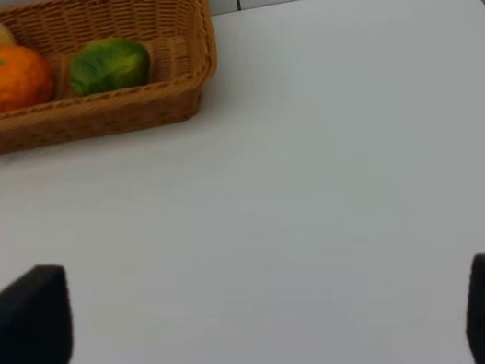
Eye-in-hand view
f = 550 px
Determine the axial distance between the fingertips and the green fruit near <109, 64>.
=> That'd be 16.5 inches.
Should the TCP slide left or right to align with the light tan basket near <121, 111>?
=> It's left for the light tan basket near <121, 111>.
